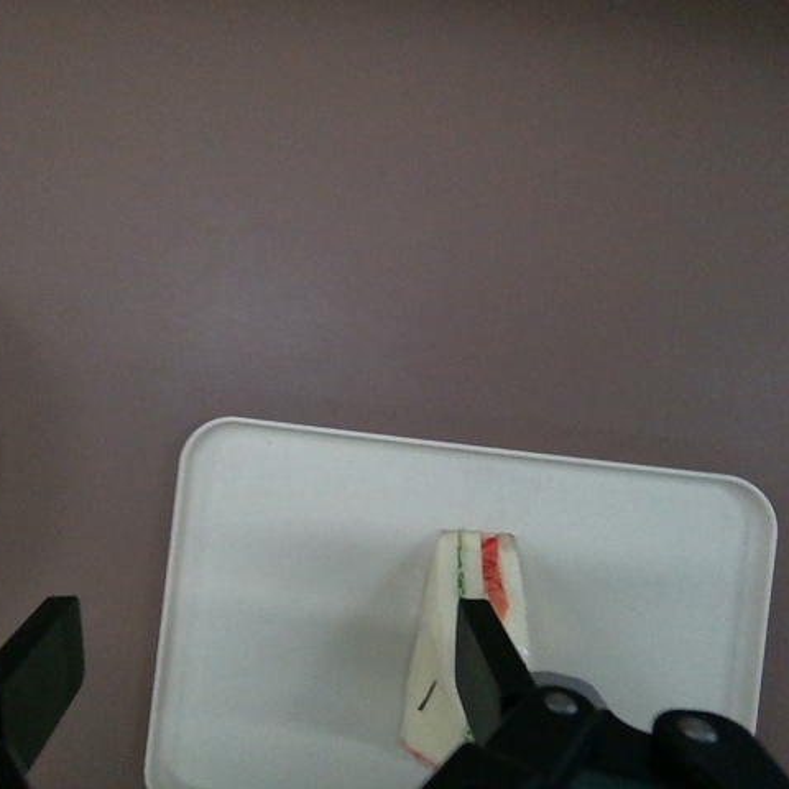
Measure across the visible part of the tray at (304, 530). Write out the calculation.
Physical size ≈ 37.9 cm
Edges: (165, 600), (760, 668)
Apparent size = √((760 − 165)² + (668 − 600)²) = 599 px
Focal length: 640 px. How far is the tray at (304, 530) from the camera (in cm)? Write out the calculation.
Depth = focal length × physical size ÷ apparent size = 640 × 37.9 ÷ 599 = 40.5 cm
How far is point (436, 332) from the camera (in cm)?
41.7
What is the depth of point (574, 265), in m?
0.41
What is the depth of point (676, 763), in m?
0.09
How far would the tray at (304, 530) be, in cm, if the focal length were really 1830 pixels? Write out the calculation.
Depth = focal length × physical size ÷ apparent size = 1830 × 37.9 ÷ 599 = 115.8 cm
